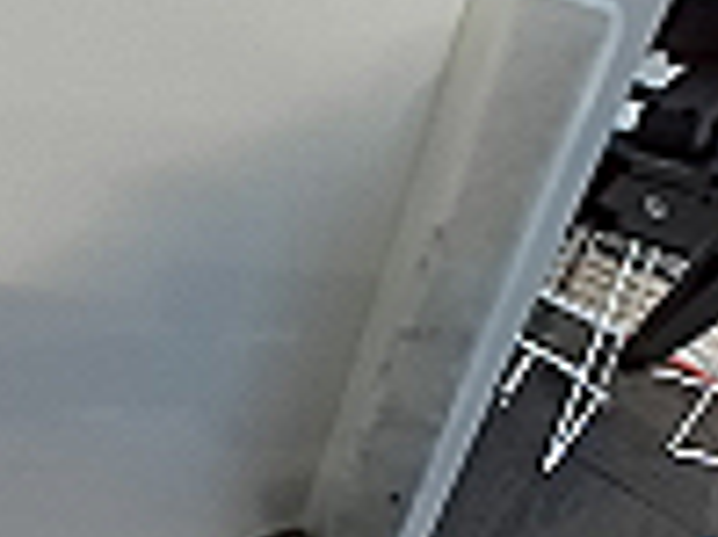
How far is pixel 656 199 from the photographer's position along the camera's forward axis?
0.245m

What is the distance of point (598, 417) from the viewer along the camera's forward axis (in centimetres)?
205.3

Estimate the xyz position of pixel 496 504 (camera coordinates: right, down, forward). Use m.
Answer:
(0.343, 0.586, 1.586)

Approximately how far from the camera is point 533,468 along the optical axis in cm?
174.0

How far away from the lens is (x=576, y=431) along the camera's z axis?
1942mm

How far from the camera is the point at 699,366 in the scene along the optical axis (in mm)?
2479

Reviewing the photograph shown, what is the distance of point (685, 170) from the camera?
0.234 metres

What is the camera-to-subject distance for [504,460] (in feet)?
5.682

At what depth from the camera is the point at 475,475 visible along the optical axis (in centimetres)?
165.1

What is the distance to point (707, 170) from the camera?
23.1 cm

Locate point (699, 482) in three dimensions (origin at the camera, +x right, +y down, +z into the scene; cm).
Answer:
(103.1, 64.8, 189.3)

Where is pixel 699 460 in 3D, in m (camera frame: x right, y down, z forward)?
(1.087, 0.614, 1.998)
